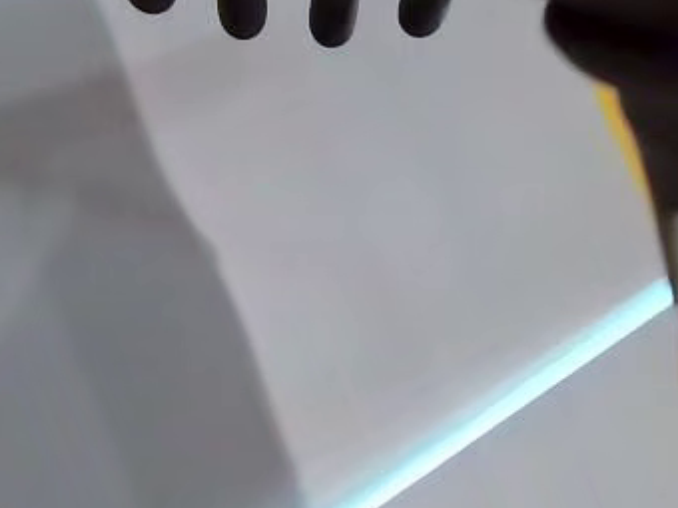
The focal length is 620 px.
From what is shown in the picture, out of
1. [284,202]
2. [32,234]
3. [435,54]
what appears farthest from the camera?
[435,54]

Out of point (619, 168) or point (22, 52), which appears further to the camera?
point (619, 168)

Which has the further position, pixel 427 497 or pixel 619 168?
pixel 619 168

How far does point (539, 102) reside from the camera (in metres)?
0.834

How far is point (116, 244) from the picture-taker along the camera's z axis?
2.115ft

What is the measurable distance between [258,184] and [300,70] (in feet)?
0.486

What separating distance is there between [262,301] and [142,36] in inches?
12.68

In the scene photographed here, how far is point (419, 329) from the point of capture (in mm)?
744

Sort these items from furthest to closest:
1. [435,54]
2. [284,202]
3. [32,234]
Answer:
[435,54] → [284,202] → [32,234]

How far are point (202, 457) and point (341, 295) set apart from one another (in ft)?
0.748

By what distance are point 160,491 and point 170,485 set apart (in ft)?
0.036

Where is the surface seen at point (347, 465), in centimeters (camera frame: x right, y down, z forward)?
(0.8, 23.0, 69.9)

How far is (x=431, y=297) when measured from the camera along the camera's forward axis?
0.756 meters

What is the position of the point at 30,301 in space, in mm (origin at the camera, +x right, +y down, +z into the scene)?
(-313, 49, 614)

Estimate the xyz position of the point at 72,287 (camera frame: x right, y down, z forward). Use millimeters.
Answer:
(-276, 35, 628)

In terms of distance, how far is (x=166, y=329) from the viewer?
0.655 metres

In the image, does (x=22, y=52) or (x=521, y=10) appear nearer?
(x=22, y=52)

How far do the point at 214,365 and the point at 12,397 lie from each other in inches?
7.89

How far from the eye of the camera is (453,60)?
0.797m

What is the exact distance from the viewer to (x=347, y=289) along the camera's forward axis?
0.718 m

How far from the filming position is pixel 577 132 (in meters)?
0.851

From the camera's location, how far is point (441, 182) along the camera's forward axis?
77.3 cm

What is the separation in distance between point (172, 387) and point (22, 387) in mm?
147
